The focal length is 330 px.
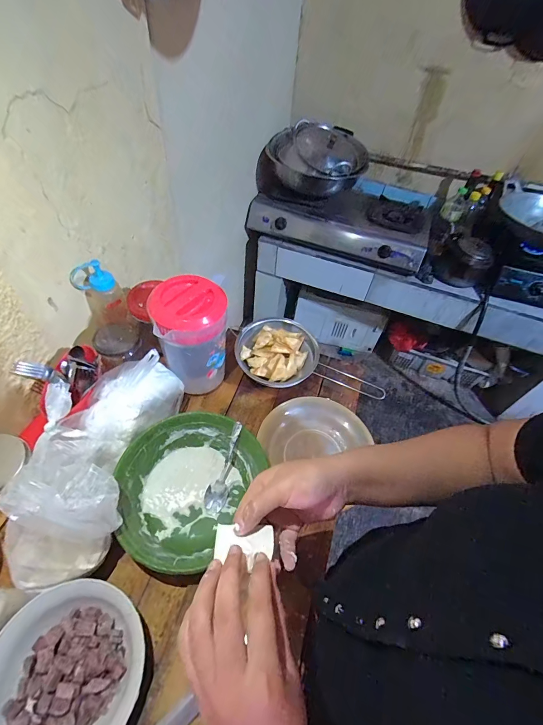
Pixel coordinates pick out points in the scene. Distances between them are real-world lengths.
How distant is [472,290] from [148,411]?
131.7cm

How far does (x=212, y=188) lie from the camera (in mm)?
1433

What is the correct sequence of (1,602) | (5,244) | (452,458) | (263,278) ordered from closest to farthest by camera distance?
(452,458), (1,602), (5,244), (263,278)

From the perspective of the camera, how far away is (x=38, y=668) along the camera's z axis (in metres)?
0.416

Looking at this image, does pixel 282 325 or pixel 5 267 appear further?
pixel 282 325

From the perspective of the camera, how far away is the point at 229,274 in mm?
1705

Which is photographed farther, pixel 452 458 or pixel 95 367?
pixel 95 367

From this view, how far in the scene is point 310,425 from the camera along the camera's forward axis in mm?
668

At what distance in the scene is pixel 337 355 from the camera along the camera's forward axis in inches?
72.94

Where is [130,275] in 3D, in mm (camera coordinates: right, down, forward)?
(-331, -204, 784)

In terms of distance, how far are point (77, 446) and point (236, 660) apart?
1.233 ft

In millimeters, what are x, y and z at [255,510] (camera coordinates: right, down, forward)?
(-14, 133, 299)

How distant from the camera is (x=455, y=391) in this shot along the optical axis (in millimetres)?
1785

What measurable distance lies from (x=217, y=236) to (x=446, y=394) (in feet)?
4.693

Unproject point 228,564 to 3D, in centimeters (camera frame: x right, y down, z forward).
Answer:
(-3.4, 15.8, 26.0)

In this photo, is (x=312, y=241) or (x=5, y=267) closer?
(x=5, y=267)

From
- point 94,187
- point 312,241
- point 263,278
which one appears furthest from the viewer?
point 263,278

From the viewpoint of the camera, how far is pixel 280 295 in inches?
62.27

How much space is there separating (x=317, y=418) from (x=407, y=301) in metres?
0.942

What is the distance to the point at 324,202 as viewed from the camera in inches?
52.48

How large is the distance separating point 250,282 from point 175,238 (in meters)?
0.393

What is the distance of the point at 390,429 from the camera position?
5.220ft

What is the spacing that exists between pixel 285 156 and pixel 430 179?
30.20 inches
